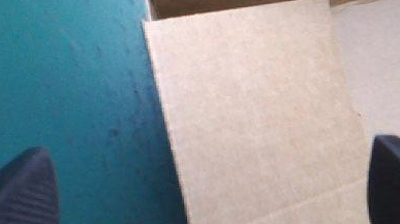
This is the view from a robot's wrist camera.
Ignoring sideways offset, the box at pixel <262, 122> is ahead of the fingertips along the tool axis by 0.096 meters.
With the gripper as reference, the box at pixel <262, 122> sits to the right.
